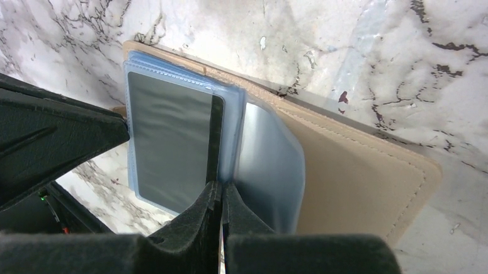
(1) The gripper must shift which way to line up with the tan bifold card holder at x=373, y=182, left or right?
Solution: right
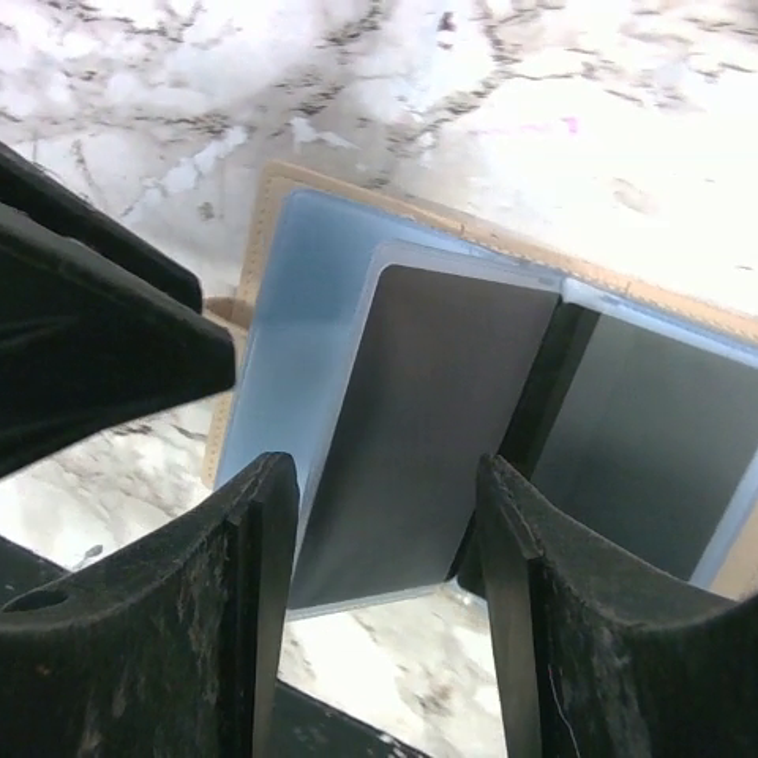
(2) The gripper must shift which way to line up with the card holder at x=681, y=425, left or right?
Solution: right
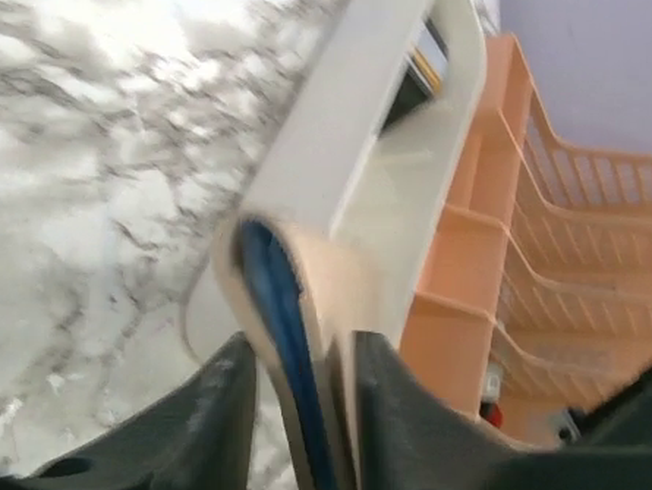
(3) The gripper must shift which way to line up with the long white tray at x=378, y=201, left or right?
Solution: right
